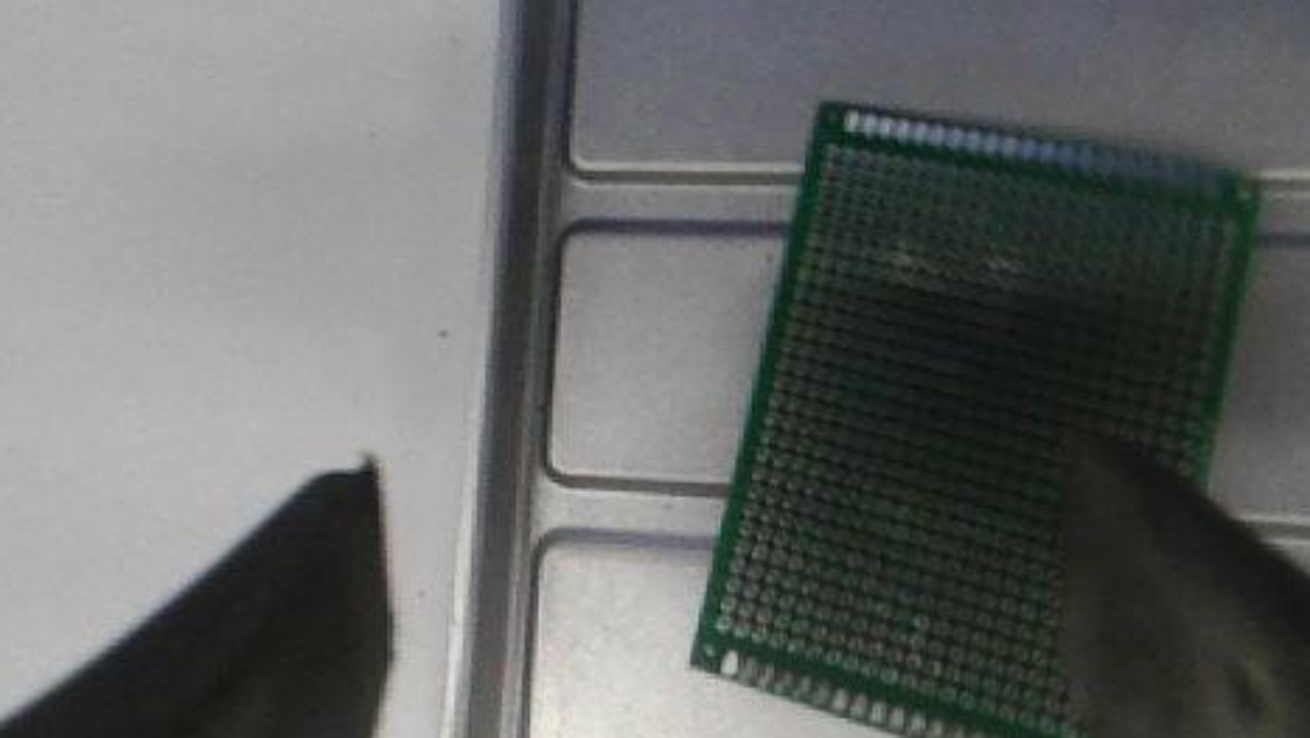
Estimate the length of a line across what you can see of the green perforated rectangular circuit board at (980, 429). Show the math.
Actual span: about 8.3 cm
Endpoints: (910, 736), (1047, 140)
Apparent span = sqrt((1047 - 910)^2 + (736 - 140)^2) = 612 px
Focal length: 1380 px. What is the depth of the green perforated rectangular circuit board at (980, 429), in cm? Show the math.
Depth = focal length * actual span / apparent span = 1380 * 8.3 / 612 = 18.7 cm
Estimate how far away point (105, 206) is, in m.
0.230
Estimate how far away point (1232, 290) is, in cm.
18.5
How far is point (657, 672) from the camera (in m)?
0.194
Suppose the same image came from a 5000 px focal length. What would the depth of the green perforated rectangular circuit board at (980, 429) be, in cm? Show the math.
Depth = focal length * actual span / apparent span = 5000 * 8.3 / 612 = 67.8 cm
